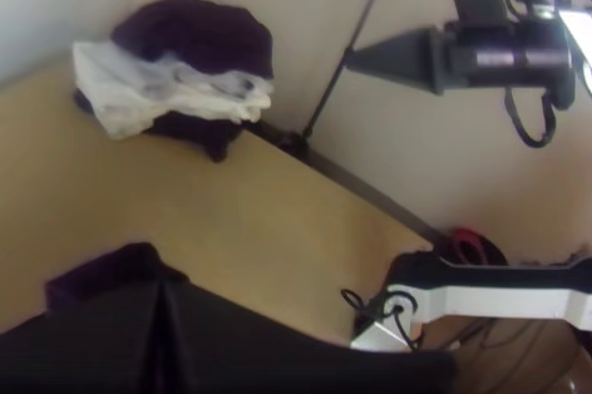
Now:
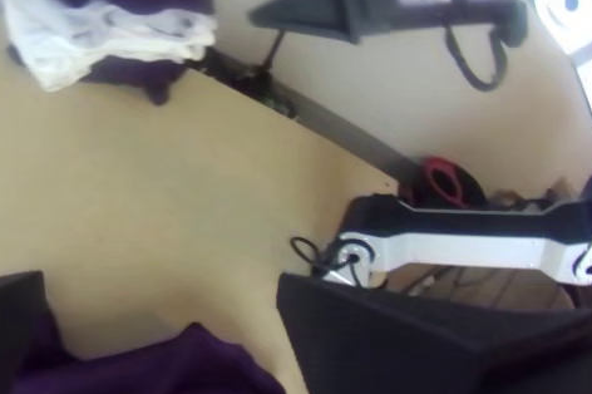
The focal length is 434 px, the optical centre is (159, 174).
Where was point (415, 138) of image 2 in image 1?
[444, 209]
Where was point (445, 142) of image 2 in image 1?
[473, 213]
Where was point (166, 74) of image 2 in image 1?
[224, 133]
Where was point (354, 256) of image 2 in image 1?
[398, 307]
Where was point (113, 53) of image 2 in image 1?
[176, 109]
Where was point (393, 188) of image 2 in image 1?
[430, 249]
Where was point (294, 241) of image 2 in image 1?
[343, 292]
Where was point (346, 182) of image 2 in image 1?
[388, 242]
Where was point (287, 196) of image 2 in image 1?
[333, 253]
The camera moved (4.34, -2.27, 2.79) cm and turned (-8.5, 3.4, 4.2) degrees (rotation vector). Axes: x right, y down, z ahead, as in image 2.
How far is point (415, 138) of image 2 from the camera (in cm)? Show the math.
Same point in image 1: (444, 209)
Lens distortion: too large to triangulate
Depth ≈ 189.4 cm
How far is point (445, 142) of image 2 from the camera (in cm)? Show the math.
Same point in image 1: (473, 213)
Lens distortion: too large to triangulate
Depth ≈ 180.4 cm
